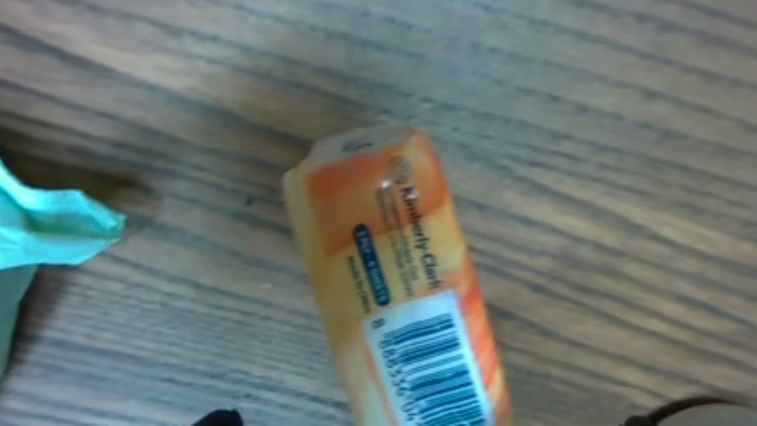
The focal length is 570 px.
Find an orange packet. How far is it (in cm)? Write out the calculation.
Position in the image: (372, 211)
Endpoints: (335, 358), (486, 311)
Size in the image = sqrt((486 - 335)**2 + (358 - 311)**2) = 158 px
Real size ~ 2.6 cm
Depth = focal length * real size / size in the image = 570 * 2.6 / 158 = 9.4 cm
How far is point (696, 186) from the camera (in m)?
0.157
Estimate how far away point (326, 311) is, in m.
0.093
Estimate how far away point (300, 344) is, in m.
0.146
